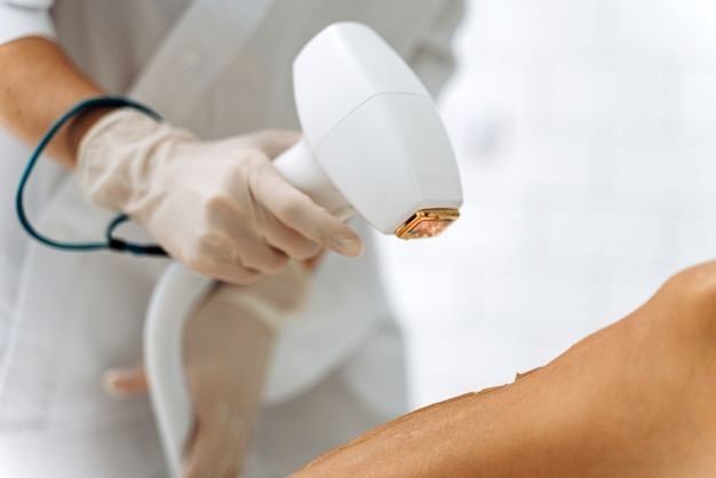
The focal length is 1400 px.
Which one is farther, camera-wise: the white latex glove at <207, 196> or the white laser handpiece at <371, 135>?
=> The white latex glove is farther.
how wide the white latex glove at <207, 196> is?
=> Maybe 8.9 centimeters.
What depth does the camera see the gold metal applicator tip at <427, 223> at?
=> It's roughly 79.3 centimeters from the lens.
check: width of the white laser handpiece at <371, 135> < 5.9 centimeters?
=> nope
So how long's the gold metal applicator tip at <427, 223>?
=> My estimate is 3.8 centimeters.
